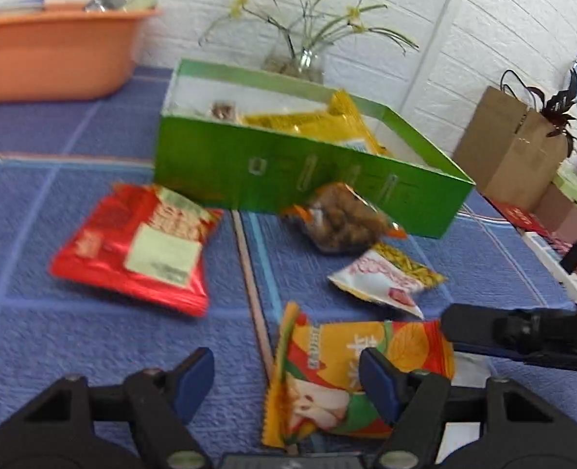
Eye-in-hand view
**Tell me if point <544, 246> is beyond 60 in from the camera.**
No.

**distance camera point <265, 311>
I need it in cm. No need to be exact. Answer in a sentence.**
Point <265, 311> sits 21 cm from the camera.

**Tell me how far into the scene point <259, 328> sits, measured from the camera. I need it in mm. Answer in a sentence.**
Point <259, 328> lies at roughly 194 mm from the camera.

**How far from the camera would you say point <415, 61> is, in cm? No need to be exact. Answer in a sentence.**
The z-distance from the camera to point <415, 61> is 69 cm.

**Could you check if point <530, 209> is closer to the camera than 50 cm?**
No.

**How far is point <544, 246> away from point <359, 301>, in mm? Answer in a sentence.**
The distance from point <544, 246> to point <359, 301> is 614 mm.

